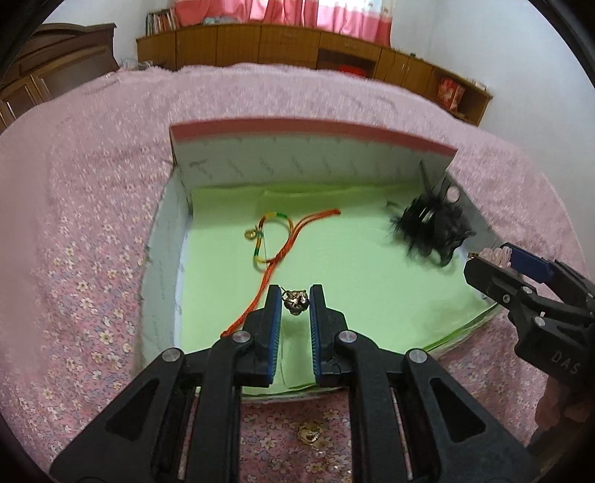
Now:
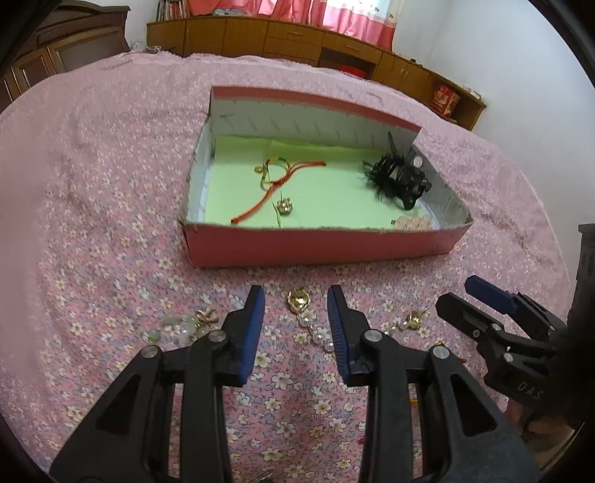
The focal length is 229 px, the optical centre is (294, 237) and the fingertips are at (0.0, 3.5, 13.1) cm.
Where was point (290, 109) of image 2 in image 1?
[286, 144]
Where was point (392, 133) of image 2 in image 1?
[424, 162]
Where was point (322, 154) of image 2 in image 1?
[335, 200]
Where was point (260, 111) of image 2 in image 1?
[244, 151]
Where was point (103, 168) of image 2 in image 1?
[66, 242]
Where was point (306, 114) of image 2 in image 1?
[309, 149]
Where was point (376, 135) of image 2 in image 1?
[403, 166]
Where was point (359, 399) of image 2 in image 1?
out of view
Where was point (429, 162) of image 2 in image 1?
[465, 193]
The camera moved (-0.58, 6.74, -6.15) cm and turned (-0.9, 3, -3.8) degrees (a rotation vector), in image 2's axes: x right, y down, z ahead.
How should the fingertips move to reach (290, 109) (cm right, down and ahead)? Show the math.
Same point in image 1: (286, 144)
Lens distortion: too large to triangulate
Depth by eye ≈ 23.0 cm
Right of the camera ≈ -0.3 cm
Down from the camera ≈ -14.4 cm
Offset = (right, down, depth) - fingertips = (-0.3, -14.4, 23.0) - (0.0, 3.5, 13.1) = (-0.3, -17.9, 9.9) cm
If I closed now, would that point be between the fingertips? no
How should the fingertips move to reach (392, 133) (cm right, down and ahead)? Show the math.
Same point in image 1: (424, 162)
Lens distortion: too large to triangulate
Depth by eye ≈ 26.3 cm
Right of the camera ≈ 13.2 cm
Down from the camera ≈ -13.9 cm
Offset = (right, down, depth) - fingertips = (13.2, -13.9, 26.3) - (0.0, 3.5, 13.1) = (13.2, -17.4, 13.2) cm
If I closed now, would that point be between the fingertips? no
